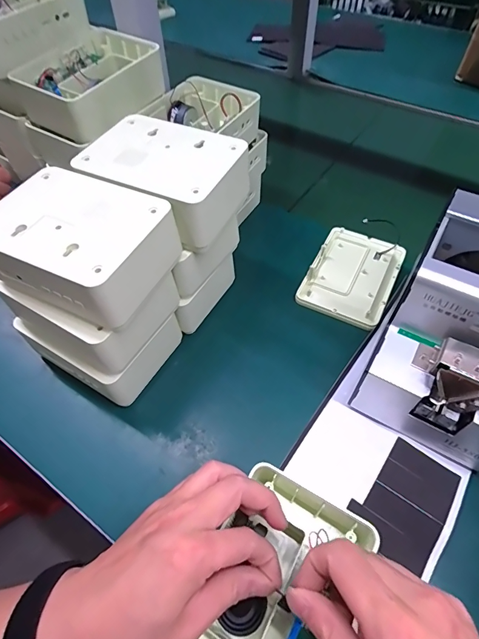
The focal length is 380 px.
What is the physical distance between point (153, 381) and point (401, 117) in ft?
2.301

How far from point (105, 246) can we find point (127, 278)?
0.031 meters

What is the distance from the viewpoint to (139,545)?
23.6 cm

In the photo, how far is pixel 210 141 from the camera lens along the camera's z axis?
0.352m

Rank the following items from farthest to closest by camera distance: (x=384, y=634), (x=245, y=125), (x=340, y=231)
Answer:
(x=340, y=231)
(x=245, y=125)
(x=384, y=634)

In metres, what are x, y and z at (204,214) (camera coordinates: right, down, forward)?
(-0.030, -0.090, 0.321)

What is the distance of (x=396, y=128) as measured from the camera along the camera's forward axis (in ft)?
2.453

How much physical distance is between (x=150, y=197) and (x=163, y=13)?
0.991 metres

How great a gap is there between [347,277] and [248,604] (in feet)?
1.110

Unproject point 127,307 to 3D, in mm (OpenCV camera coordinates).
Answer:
(-87, -9, 291)

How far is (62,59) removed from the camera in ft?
1.416

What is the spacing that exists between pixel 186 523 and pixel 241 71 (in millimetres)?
988

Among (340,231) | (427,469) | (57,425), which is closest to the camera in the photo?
(427,469)

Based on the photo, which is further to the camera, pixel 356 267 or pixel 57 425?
pixel 356 267

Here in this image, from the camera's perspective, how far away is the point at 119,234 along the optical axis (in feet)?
0.941

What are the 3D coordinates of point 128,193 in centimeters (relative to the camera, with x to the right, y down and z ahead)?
(-9.2, -10.4, 31.0)

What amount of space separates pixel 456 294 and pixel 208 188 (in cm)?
21.3

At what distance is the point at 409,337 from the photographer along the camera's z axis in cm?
32.6

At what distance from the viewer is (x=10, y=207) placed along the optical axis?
0.306 m

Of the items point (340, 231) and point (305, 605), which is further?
point (340, 231)

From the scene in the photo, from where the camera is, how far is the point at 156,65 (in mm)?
433

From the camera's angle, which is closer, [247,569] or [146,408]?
[247,569]

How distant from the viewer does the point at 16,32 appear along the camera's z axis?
386 mm
